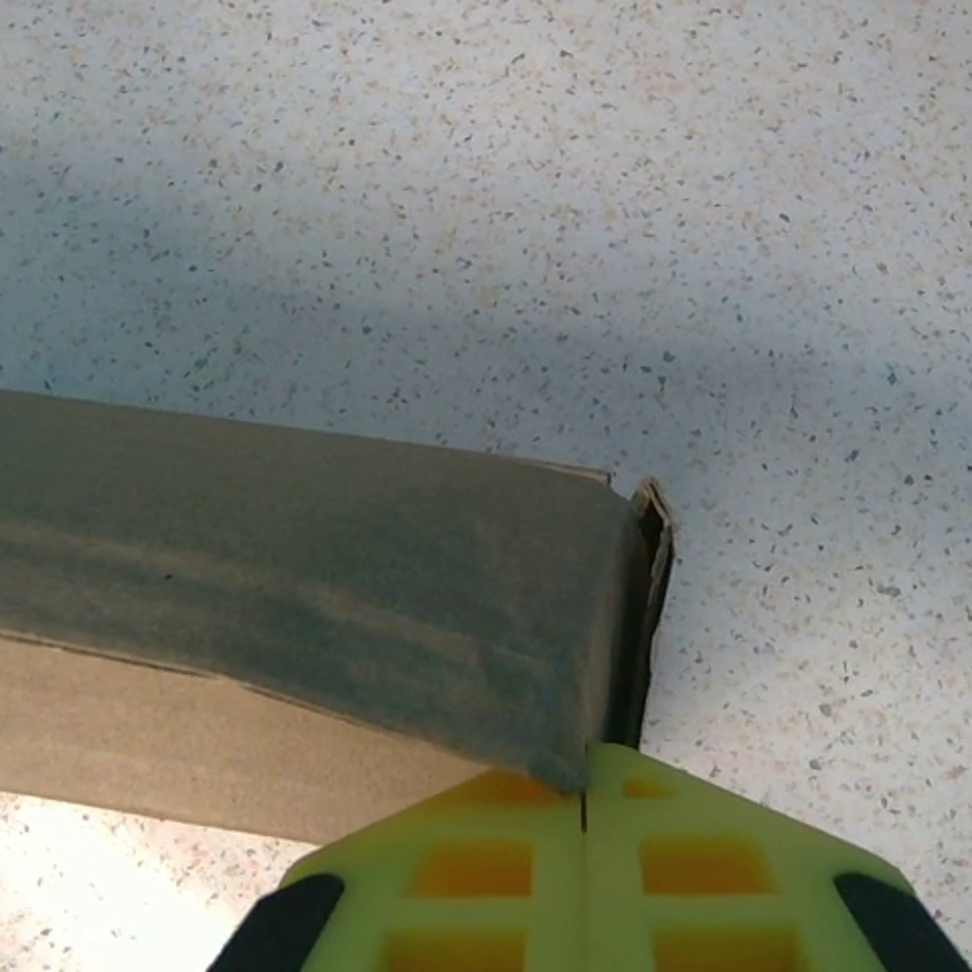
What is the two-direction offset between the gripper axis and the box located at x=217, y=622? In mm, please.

40 mm left, 21 mm up

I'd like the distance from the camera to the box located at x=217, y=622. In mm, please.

about 86 mm

